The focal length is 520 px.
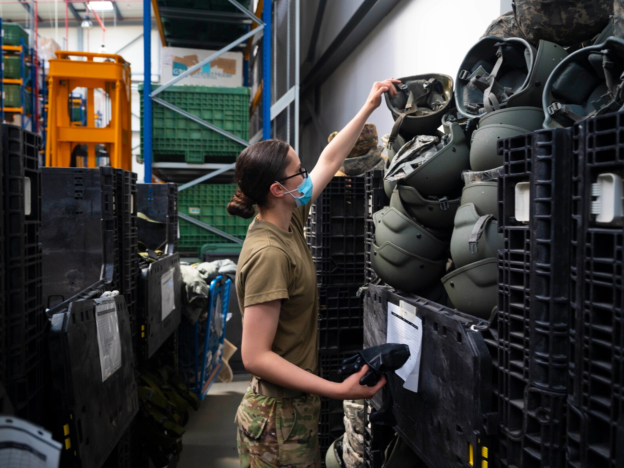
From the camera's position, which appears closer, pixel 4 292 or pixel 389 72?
pixel 4 292

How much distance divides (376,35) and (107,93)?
3.13m

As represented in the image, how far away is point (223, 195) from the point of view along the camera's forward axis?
5.82 metres

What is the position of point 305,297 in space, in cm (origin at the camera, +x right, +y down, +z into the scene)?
(-2, 20, 166)

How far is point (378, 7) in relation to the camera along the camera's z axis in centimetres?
521

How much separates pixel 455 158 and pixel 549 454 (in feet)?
3.07

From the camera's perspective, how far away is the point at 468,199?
61.6 inches

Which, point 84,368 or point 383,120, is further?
point 383,120

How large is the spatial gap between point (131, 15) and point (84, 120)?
4761 millimetres

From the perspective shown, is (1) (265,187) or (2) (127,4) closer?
(1) (265,187)

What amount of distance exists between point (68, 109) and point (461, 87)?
5.37 m

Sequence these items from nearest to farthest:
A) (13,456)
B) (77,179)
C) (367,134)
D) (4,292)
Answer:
(13,456) < (4,292) < (77,179) < (367,134)

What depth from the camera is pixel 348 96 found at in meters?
6.90

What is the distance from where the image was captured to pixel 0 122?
1229 mm

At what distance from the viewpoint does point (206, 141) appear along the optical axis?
5.68 metres

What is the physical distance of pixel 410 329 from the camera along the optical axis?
1.59 meters

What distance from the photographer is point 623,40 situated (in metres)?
1.18

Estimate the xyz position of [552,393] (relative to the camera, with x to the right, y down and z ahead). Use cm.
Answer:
(50, 33, 108)

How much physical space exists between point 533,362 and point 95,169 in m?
1.88

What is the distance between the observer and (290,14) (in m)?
8.31

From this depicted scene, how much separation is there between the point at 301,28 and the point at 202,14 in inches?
106

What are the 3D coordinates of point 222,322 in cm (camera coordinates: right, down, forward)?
(-74, 73, 427)

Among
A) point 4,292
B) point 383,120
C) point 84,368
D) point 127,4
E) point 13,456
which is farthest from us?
point 127,4
